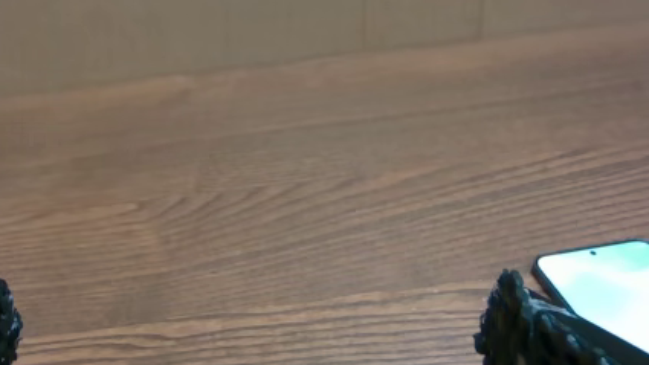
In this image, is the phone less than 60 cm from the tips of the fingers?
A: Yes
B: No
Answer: A
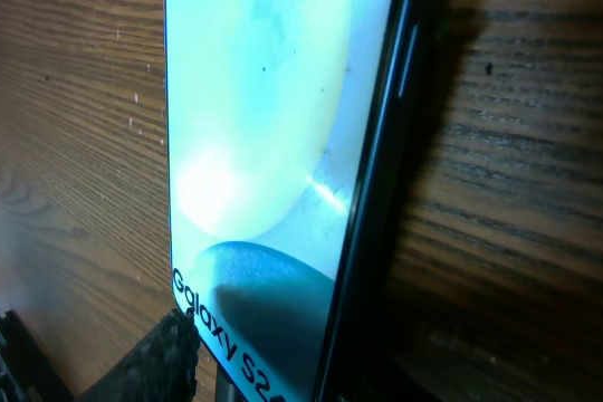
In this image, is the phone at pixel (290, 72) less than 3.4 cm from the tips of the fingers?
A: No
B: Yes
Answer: A
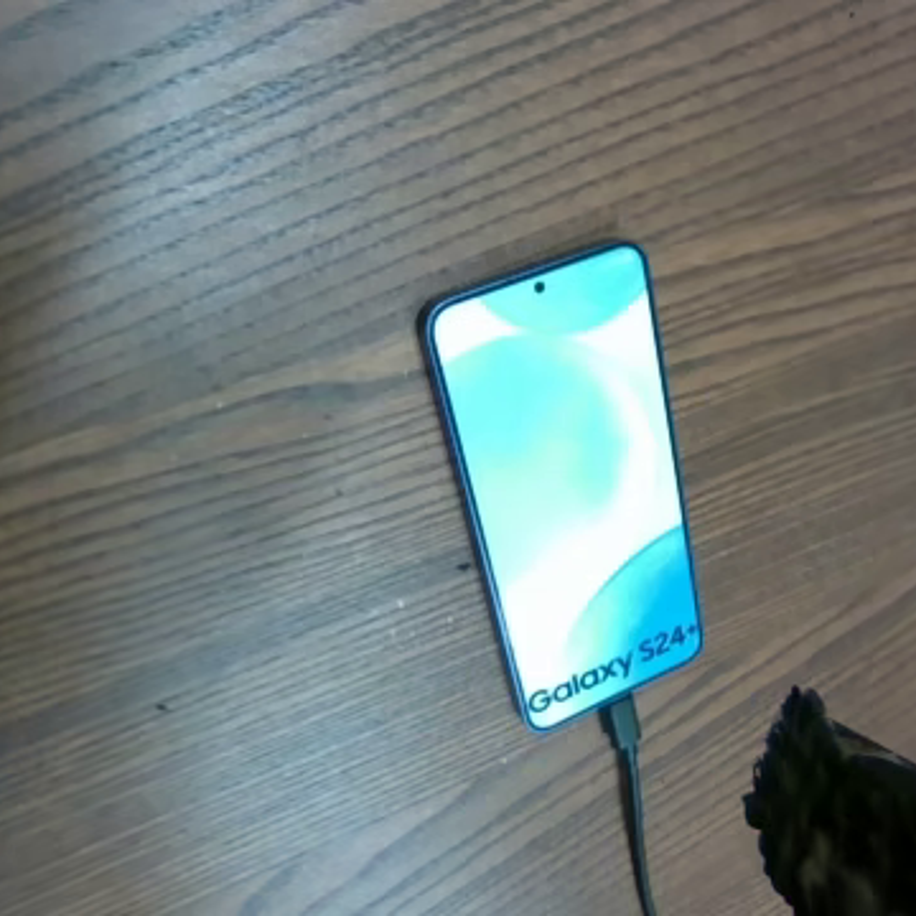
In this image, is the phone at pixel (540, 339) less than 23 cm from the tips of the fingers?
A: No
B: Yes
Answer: B
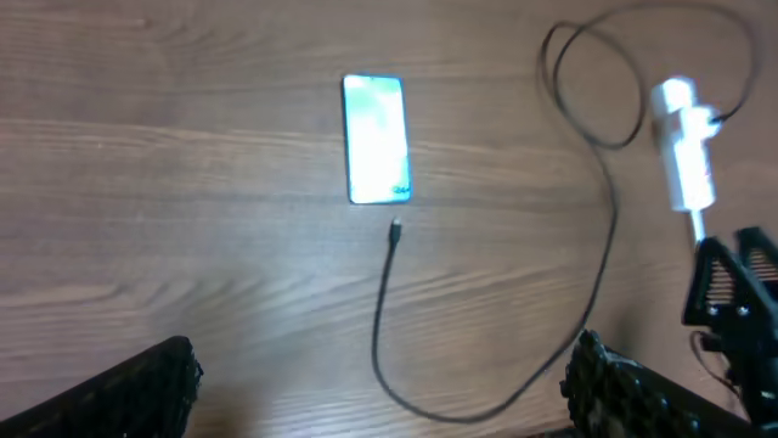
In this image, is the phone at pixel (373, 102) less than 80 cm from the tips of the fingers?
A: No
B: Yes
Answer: B
